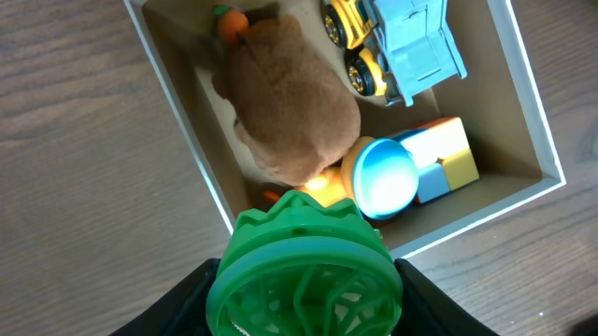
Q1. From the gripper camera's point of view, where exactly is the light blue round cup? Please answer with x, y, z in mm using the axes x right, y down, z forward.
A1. (53, 6, 191)

